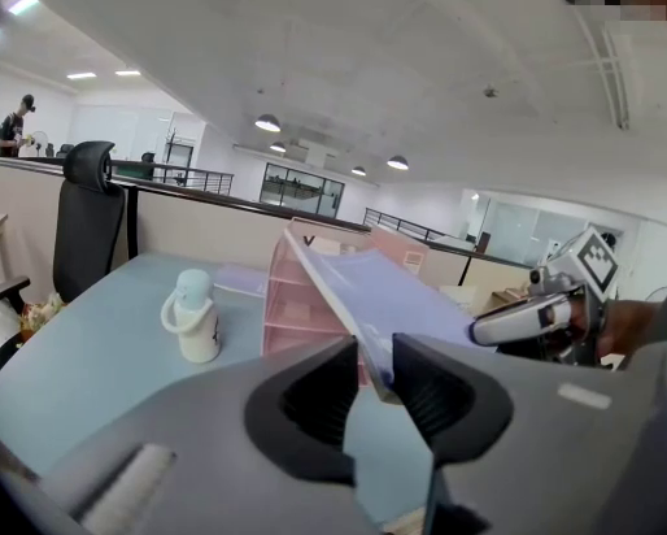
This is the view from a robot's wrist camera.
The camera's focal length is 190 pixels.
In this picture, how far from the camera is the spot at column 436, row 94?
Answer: about 7.7 ft
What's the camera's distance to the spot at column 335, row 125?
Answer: about 14.7 ft
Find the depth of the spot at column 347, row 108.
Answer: about 11.8 ft
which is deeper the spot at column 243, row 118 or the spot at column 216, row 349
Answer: the spot at column 243, row 118
